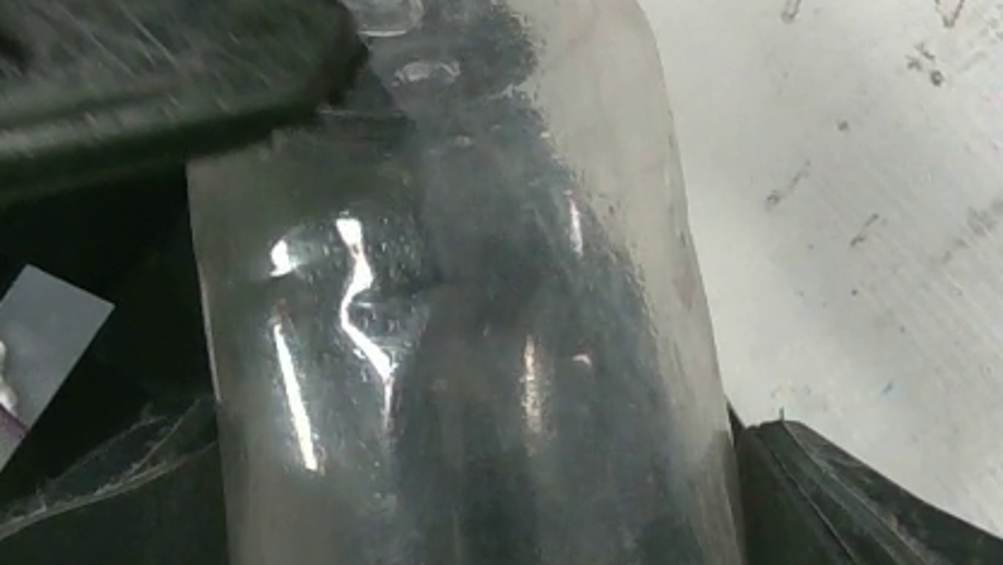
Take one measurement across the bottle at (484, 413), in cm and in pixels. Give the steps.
Real span ≈ 6.2 cm
Edges: (221, 439), (719, 391)
Span in the image = √((719 − 221)² + (439 − 391)²) = 500 px
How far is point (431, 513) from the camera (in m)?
0.116
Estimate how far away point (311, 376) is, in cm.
12.1
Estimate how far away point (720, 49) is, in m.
0.401
